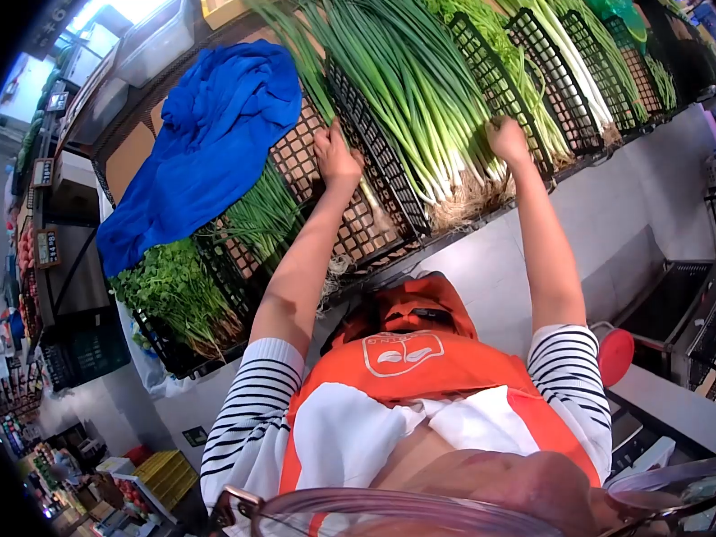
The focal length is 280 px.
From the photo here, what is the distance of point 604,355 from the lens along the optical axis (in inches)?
37.70

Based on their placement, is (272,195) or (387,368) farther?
(272,195)

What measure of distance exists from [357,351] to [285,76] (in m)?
0.499

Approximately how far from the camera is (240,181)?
1.473 feet

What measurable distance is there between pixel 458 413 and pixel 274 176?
1.587 ft

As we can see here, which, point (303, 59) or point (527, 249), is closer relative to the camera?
point (527, 249)

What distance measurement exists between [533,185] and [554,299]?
0.523ft

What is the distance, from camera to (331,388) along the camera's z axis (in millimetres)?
218

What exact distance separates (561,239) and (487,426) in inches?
10.50

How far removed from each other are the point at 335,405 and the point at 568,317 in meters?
0.295

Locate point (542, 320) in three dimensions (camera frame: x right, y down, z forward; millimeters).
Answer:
(237, 69, 296)

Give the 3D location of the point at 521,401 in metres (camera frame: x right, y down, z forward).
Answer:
(0.141, 0.118, 0.191)

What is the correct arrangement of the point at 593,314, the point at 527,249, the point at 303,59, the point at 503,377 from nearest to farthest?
the point at 503,377, the point at 527,249, the point at 303,59, the point at 593,314

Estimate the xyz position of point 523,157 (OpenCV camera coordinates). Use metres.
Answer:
(0.233, -0.162, 0.322)

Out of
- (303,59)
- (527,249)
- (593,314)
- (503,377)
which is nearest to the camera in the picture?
(503,377)

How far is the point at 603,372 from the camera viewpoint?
3.016 feet

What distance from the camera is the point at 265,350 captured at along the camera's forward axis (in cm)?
28.5

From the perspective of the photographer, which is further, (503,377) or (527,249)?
(527,249)

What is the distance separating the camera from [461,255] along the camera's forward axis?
163.2cm

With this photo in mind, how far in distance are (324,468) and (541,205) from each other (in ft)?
1.276

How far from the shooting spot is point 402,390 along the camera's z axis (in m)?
0.212

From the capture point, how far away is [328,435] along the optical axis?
18.3 cm

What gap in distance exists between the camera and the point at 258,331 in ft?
1.067
